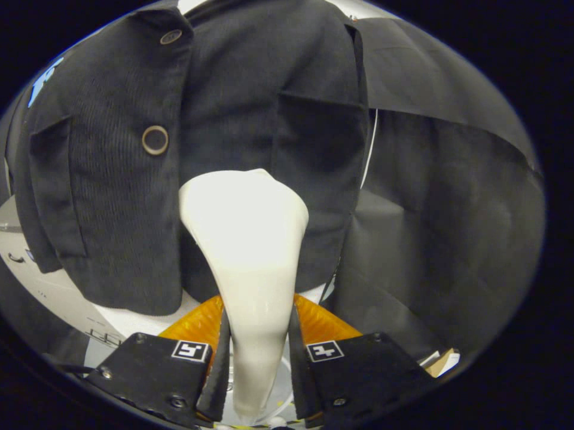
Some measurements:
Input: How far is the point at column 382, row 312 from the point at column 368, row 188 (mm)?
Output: 623 mm
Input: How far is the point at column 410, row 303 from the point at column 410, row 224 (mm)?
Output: 358 mm
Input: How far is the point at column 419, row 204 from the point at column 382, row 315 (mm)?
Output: 556 mm
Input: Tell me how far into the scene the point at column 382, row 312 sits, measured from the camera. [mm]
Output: 661 mm
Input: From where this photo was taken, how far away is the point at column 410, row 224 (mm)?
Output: 593 mm
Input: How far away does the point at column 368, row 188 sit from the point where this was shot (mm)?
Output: 743 mm
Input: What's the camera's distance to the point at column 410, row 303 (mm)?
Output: 562 mm
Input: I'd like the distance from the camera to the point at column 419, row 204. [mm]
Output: 552 mm
